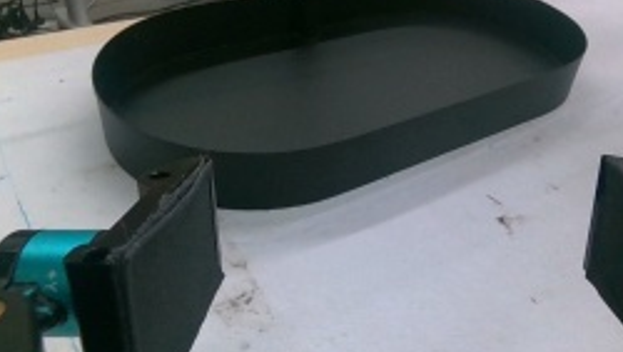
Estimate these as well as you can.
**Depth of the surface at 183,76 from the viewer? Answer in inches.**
12.7

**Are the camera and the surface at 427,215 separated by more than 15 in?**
No.

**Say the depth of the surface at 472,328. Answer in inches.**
7.5

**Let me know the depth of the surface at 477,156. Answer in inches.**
10.8

